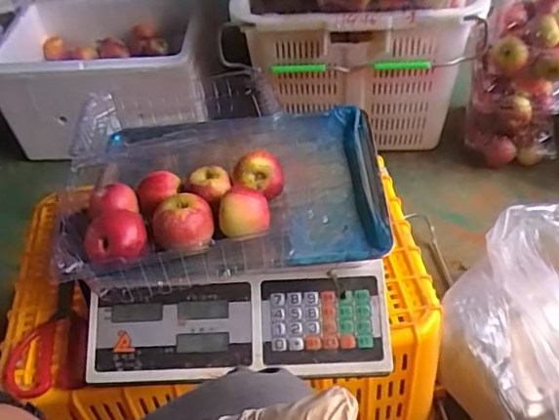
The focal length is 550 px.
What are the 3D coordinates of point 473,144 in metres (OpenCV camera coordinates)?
(0.416, -0.141, 1.177)

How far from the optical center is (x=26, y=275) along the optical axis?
73.7cm

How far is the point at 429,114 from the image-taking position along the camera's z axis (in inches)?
45.84

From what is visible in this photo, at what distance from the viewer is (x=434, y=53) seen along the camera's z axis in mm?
1029

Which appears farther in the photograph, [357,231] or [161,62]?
[161,62]

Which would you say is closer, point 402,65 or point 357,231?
point 357,231

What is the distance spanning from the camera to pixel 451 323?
796 mm

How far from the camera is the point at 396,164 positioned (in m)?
1.262

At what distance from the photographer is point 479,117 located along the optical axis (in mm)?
1143

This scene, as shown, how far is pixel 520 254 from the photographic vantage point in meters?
0.848

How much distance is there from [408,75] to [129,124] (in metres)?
0.581

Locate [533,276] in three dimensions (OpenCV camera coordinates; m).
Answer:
(0.374, 0.098, 0.809)

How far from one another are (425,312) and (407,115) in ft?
2.066

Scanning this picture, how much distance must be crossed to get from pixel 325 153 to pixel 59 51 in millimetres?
1017

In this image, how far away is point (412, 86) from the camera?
3.603ft

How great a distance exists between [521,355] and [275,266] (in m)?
0.406

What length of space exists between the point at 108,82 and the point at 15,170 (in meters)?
0.372

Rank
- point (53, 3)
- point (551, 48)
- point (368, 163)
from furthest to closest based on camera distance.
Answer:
1. point (53, 3)
2. point (551, 48)
3. point (368, 163)

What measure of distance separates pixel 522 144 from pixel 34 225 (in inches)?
37.04

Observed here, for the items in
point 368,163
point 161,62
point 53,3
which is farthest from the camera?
point 53,3

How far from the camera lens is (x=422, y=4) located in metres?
0.968

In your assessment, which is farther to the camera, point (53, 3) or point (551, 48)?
point (53, 3)

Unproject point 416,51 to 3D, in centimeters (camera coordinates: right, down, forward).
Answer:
(25.4, -29.5, 102.3)
